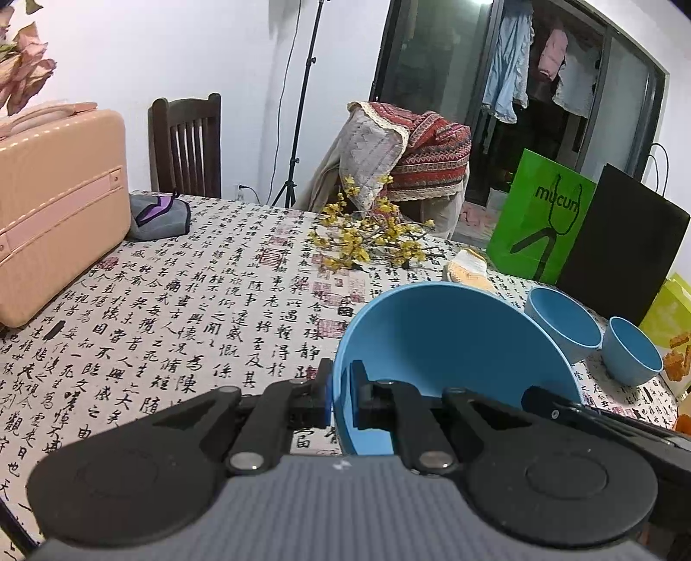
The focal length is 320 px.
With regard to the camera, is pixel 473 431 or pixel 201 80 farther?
pixel 201 80

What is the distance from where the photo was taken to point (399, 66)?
161.7 centimetres

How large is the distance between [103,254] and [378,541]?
0.556 m

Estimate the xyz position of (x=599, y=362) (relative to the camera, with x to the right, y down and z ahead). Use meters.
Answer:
(0.471, 0.139, 0.440)

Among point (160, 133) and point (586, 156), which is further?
point (586, 156)

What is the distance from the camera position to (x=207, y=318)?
1.239ft

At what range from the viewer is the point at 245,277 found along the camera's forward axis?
0.466m

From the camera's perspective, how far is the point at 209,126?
0.979 metres

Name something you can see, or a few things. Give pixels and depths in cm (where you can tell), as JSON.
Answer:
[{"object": "pink suitcase", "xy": [52, 207]}, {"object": "medium blue bowl", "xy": [564, 322], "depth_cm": 46.5}, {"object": "small blue bowl", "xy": [631, 352]}, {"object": "large blue bowl", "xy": [454, 341], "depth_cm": 20.5}, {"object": "table", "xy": [182, 311], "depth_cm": 37.7}]

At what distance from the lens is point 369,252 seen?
60.5 centimetres

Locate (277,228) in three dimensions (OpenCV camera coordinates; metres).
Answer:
(-0.128, -0.115, 0.619)

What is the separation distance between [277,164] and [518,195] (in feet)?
4.811

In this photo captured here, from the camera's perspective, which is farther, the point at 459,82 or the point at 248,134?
the point at 459,82

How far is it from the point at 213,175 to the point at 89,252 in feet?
2.613

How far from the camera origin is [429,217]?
4.210ft

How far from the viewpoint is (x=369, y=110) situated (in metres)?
1.061

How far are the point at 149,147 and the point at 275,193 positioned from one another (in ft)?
3.851

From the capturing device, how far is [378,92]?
169.2 centimetres
